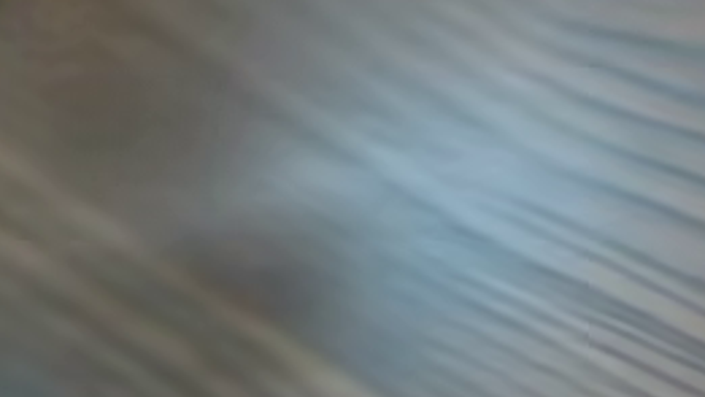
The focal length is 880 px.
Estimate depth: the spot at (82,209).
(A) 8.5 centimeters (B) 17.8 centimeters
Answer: (B)
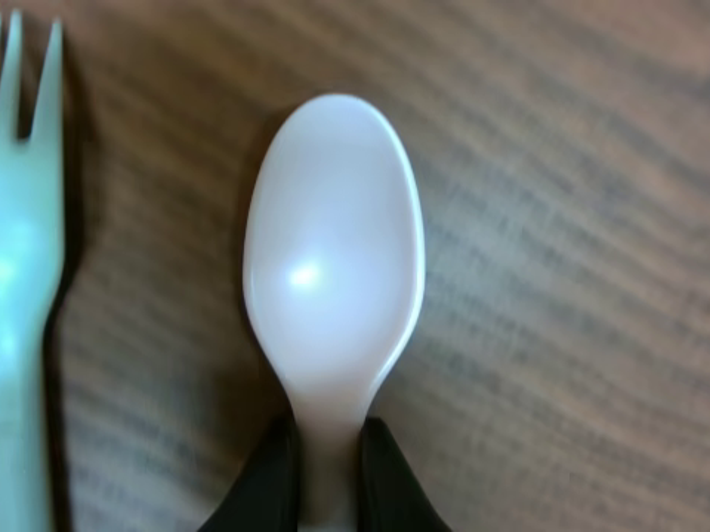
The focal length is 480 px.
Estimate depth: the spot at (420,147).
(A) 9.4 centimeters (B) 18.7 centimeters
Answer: (A)
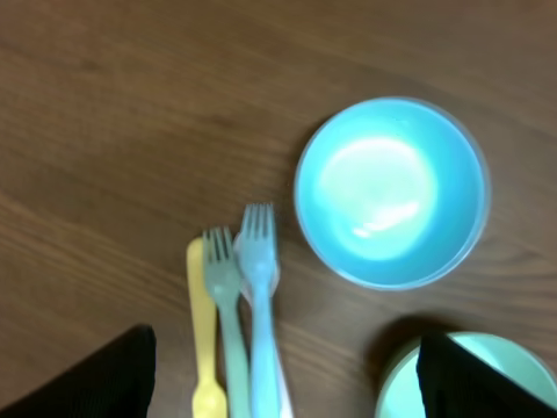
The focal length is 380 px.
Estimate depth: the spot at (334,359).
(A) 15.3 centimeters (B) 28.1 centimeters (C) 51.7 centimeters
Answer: (B)
